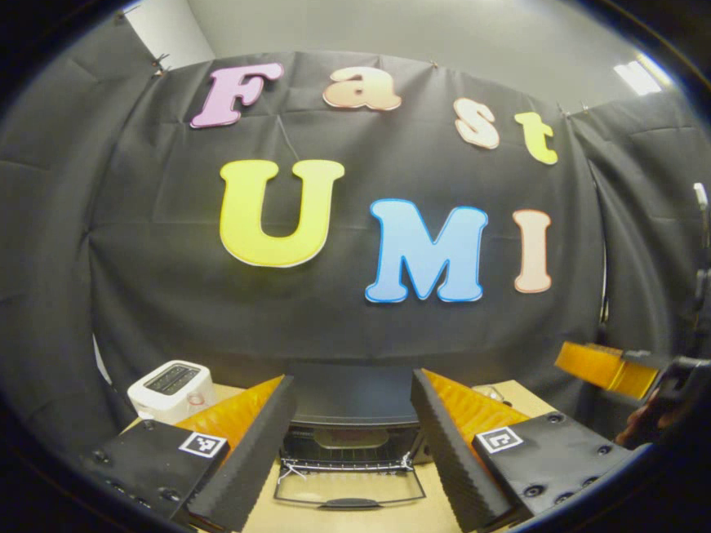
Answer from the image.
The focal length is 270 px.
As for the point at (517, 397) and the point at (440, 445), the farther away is the point at (517, 397).
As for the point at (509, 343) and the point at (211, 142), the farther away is the point at (509, 343).
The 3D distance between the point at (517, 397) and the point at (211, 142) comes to 1327 mm.
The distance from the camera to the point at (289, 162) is 652 mm.
